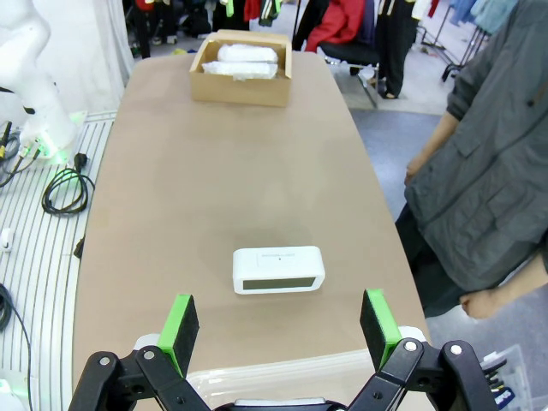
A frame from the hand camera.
i need the depth for pixel <214, 345>
A rough figure will do.
17 inches
Judging from the image, how far is pixel <355, 110> from pixel <397, 193>? A rough figure will do.
32 inches
What is the depth value of pixel <355, 110>? A rough figure will do.
90 inches
checking depth order, pixel <196, 36> or pixel <397, 193> nearer the camera?
Pixel <397, 193>
From the viewpoint of this shot, is pixel <106, 232> under 10 inches away? Write 1 for yes and 0 for no.
0
Of pixel <341, 124> and pixel <220, 237>, is the latter farther from the camera? Write 1 for yes and 0 for no.
0
In the actual world, pixel <196, 36> is how far from pixel <341, 124>? A rough figure will do.
101 inches
